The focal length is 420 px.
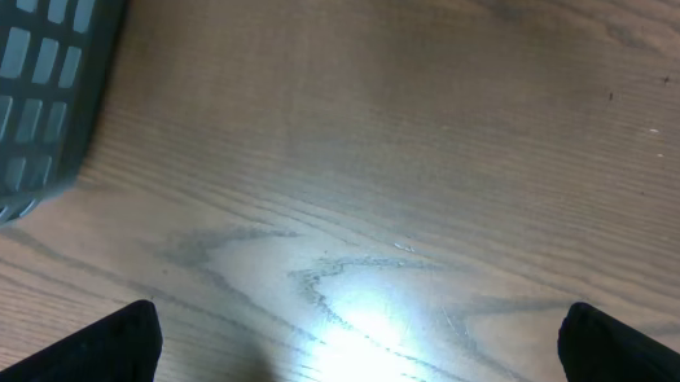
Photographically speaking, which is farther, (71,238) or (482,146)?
(71,238)

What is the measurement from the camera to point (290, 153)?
307 millimetres

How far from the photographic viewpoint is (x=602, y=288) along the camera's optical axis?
0.962ft

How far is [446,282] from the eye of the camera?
0.305m

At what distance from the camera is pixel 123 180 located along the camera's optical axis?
32.3cm

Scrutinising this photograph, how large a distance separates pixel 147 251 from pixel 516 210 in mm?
276

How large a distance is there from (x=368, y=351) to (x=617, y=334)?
25.9 centimetres

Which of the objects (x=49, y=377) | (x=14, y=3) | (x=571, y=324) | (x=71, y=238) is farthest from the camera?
(x=71, y=238)

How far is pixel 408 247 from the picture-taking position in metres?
0.305

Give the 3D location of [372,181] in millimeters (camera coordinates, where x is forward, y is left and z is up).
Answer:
(303, -24, 7)

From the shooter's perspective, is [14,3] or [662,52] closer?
[14,3]

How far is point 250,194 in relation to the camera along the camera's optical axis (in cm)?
31.3

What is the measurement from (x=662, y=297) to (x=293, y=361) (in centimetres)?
27.1

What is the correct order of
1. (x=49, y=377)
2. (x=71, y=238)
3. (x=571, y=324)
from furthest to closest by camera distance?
(x=71, y=238)
(x=571, y=324)
(x=49, y=377)

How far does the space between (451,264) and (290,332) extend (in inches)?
5.11

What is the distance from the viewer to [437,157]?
0.297 meters

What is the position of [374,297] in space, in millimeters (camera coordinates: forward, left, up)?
(311, -26, -78)

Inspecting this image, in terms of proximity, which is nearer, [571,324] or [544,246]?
[571,324]

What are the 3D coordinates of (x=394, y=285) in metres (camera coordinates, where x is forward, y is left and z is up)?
(0.309, -0.040, -0.069)

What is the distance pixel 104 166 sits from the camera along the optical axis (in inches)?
12.71

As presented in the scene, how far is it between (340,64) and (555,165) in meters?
0.168

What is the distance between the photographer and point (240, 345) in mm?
326

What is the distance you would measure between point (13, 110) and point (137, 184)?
0.329 feet
